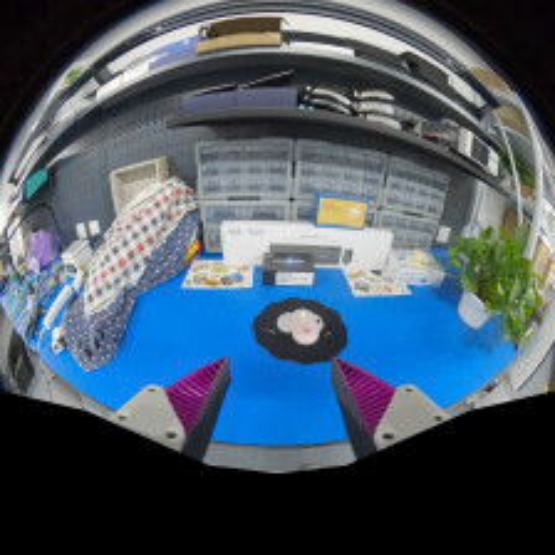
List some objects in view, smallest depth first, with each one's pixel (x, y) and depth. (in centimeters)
1. polka dot cloth: [142, 226]; 52.2 cm
2. clear plastic drawer cabinet: [328, 167]; 56.6 cm
3. clear plastic drawer cabinet: [251, 167]; 57.4 cm
4. clear plastic drawer cabinet: [410, 187]; 57.6 cm
5. yellow box: [330, 209]; 57.7 cm
6. small black box: [278, 268]; 59.8 cm
7. sticker sheet: [365, 283]; 64.0 cm
8. white keyboard box: [244, 241]; 64.2 cm
9. sticker sheet: [204, 273]; 65.3 cm
10. clear plastic drawer cabinet: [214, 214]; 65.5 cm

